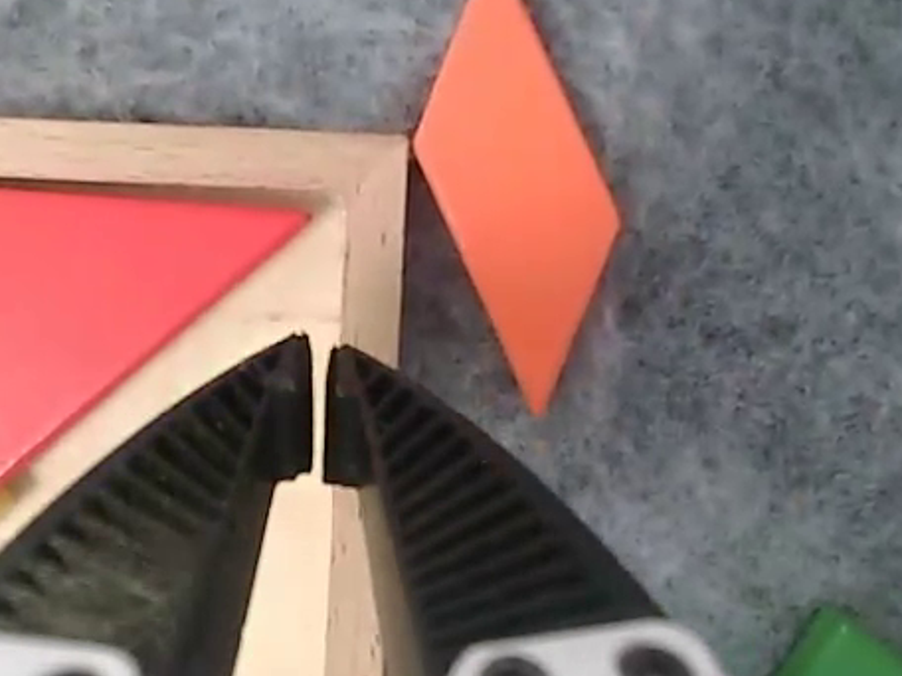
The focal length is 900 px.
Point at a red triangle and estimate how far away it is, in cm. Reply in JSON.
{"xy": [10, 293], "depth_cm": 14.3}
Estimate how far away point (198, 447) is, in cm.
10.2
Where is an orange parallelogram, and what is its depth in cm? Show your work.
Pixel: (517, 186)
Opposite edges: (442, 215), (590, 147)
Size in pixels = √((590 - 442)² + (215 - 147)²) = 163 px
True size ≈ 2.7 cm
Depth = focal length × true size / size in pixels = 900 × 2.7 / 163 = 14.9 cm
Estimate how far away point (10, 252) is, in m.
0.14
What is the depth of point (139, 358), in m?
0.14
